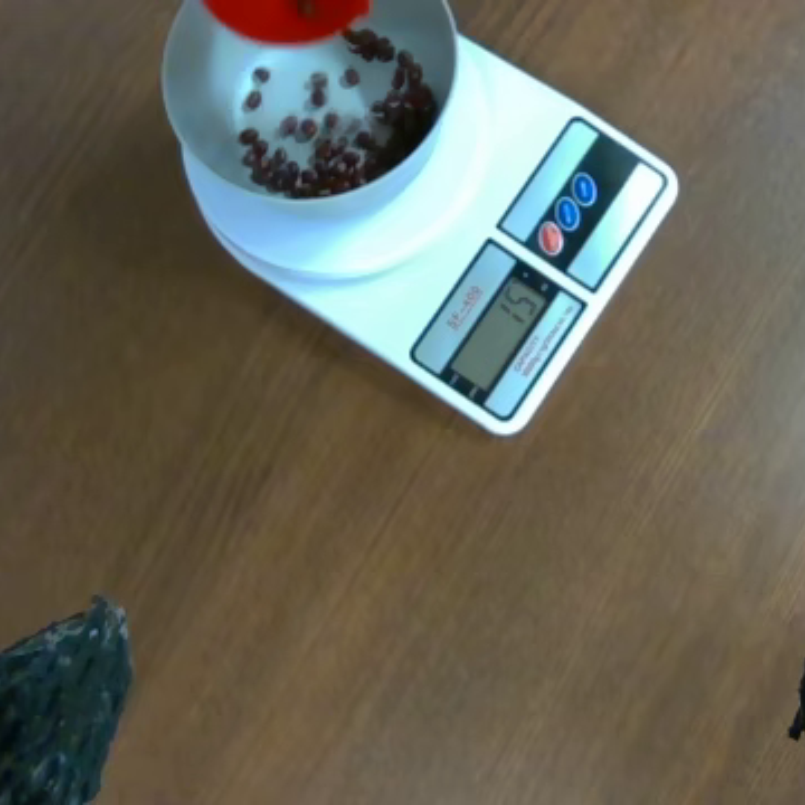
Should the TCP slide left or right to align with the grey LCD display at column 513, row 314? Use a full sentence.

In the photo, the grey LCD display at column 513, row 314 is found to the right of the gripper.

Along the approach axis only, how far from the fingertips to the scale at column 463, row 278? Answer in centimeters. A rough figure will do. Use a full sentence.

The forward distance from the fingertips along the approach axis to the scale at column 463, row 278 is 26 centimeters.

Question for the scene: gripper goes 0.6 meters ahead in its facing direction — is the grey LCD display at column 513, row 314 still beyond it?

no

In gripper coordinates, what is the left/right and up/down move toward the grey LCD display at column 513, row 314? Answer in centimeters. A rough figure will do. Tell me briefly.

Shift 2 centimeters right and 4 centimeters down.

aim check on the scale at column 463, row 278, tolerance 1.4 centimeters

no

